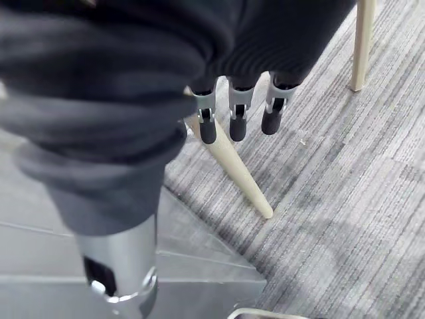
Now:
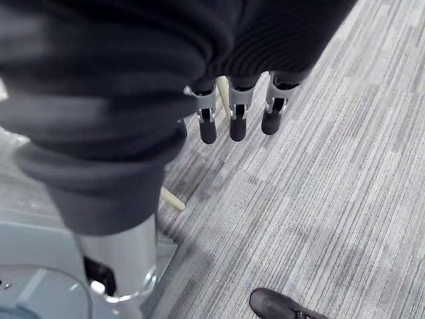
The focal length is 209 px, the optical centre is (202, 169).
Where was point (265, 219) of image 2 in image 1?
out of view
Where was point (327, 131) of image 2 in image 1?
out of view
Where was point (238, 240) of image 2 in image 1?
[391, 289]
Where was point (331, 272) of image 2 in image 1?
out of view
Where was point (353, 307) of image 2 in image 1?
out of view
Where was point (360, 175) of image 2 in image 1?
out of view
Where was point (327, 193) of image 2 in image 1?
out of view
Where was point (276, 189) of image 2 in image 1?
out of view
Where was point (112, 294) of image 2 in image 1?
on the gripper
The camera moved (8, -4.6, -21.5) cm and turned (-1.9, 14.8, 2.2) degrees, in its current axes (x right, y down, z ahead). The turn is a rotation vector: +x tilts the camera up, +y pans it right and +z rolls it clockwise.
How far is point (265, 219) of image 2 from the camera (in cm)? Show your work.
Match in image 1: out of view, so can't triangulate
Depth by eye ~ 54.5 cm
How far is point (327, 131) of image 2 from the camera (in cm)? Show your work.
Match in image 1: out of view, so can't triangulate
Depth by eye ~ 59.8 cm
